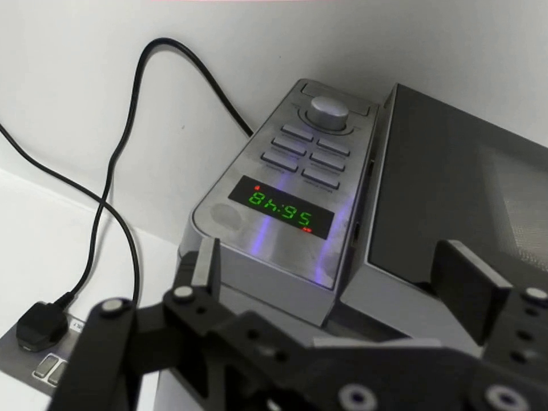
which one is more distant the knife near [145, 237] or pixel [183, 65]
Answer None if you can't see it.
None
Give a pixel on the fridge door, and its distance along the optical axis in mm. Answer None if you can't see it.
None
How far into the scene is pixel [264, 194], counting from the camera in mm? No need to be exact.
215 mm.
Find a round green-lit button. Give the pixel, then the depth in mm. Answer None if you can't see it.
None
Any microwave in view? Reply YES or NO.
YES.
